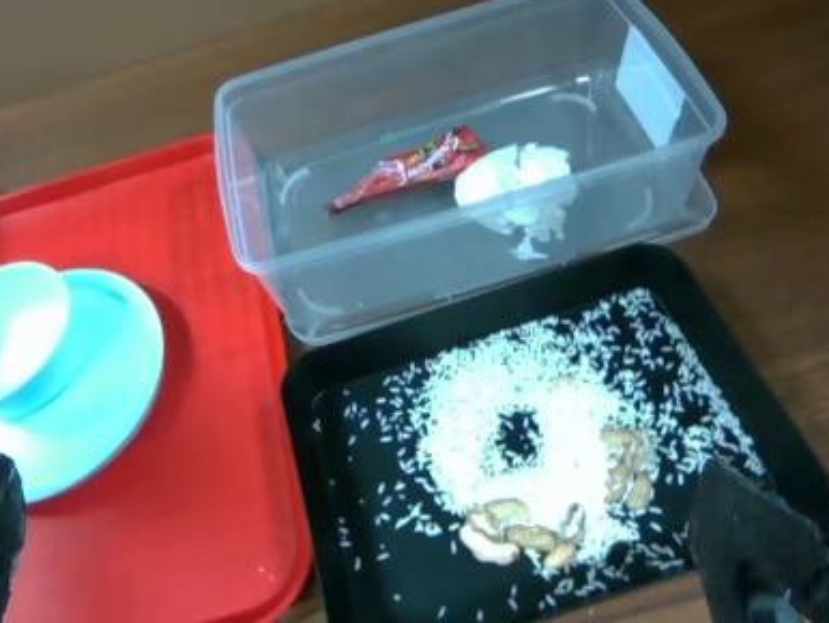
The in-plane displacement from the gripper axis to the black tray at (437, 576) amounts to 4.4cm to the right and 26.9cm down.
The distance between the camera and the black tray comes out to 39.4cm.
